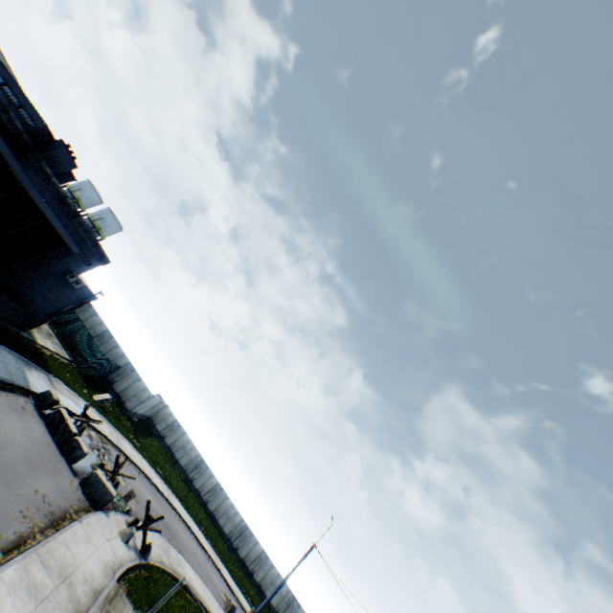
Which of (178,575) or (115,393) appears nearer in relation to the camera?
(178,575)

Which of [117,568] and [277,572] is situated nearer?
[117,568]

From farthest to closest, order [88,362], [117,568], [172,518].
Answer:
[88,362] > [172,518] > [117,568]

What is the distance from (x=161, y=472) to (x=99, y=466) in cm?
1821

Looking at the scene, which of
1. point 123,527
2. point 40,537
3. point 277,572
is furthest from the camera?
point 277,572

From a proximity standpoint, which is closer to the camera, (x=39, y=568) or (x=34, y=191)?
(x=39, y=568)

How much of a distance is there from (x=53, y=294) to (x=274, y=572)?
44.8m

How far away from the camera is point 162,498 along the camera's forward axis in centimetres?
2809

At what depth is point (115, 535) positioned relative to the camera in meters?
15.3

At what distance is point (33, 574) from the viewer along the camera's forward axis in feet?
30.4

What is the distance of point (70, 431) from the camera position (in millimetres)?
16688

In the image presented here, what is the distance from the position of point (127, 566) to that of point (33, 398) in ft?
33.3

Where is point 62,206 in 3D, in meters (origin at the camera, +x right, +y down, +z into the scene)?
(-15.87, -6.52, 19.95)

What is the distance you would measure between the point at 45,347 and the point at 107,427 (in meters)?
8.10

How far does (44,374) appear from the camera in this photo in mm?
20203

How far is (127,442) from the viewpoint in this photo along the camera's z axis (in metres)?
28.3

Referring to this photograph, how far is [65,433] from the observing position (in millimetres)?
16594

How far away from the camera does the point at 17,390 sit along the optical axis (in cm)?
1602

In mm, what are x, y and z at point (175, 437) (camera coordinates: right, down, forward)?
(-19302, 19302, 45250)

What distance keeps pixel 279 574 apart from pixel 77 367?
38417 millimetres

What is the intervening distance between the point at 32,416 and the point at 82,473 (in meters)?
4.15

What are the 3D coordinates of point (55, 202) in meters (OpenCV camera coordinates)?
(-16.34, -6.75, 19.92)

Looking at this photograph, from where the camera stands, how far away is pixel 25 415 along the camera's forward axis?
15.2 metres
